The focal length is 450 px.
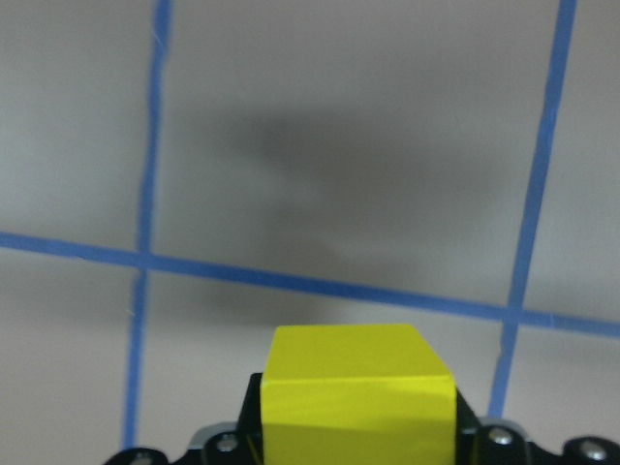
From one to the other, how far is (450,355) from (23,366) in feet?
0.864

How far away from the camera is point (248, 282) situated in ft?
0.877

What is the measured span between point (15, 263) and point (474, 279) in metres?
0.276

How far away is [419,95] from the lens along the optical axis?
253 millimetres

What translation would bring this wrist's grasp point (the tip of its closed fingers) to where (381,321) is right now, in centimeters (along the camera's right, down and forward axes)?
(2.8, -0.5, 10.6)

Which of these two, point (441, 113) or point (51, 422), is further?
point (51, 422)

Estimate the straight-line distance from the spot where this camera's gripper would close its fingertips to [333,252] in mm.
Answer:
113

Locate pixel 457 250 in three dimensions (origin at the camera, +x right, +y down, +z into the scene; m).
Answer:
(0.083, 0.011, 0.261)

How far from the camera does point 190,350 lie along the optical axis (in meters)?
0.273

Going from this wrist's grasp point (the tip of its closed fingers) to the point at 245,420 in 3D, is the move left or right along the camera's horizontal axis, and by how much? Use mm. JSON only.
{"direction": "left", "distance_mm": 31}

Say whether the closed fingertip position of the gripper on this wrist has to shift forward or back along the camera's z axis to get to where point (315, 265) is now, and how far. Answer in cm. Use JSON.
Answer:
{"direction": "forward", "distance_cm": 10.4}

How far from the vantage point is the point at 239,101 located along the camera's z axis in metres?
0.258

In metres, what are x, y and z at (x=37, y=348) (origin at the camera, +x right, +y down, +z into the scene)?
(-0.172, 0.072, 0.277)

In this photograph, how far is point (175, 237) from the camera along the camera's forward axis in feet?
0.875

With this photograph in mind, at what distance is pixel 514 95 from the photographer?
0.824 ft

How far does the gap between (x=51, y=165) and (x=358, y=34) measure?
19.5cm

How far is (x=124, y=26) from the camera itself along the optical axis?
256 mm

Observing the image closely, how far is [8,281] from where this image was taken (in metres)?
0.273

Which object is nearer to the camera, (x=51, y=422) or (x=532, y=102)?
(x=532, y=102)

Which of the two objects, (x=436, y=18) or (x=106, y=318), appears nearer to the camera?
(x=436, y=18)

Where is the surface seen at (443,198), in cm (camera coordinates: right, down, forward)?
(7.4, -1.9, 25.8)

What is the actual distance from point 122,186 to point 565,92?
25.9 cm

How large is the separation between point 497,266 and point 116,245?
0.226 metres

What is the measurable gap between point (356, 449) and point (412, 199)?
16.2cm

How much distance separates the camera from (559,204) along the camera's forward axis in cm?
25.6
